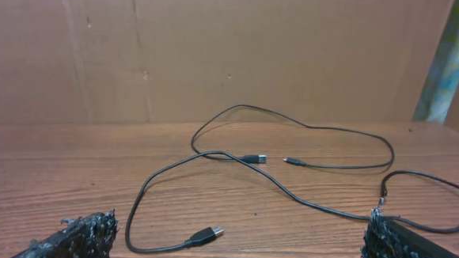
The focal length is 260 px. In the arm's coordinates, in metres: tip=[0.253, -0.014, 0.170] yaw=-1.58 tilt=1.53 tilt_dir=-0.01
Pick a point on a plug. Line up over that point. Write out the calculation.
Plug: at (209, 233)
Going straight down, the gripper lands: below the picture
Error right in the picture ≈ -0.038 m
Error up in the picture ≈ 0.154 m
Picture right, in the arm's axes = (cos(yaw), sin(yaw)) = (cos(-1.58), sin(-1.58)) = (-0.009, -1.000)
Picture up, in the arm's axes = (-sin(yaw), cos(yaw)) = (1.000, -0.009)
Move = error right · picture right + error up · picture up = -0.038 · (-0.009, -1.000) + 0.154 · (1.000, -0.009) = (0.154, 0.037) m
Target = tip + move = (0.253, -0.014) + (0.154, 0.037) = (0.407, 0.023) m
Distance to move = √(0.154² + 0.037²) = 0.158 m
Already lined up (within 0.02 m)? 0.158 ≥ 0.02, so no
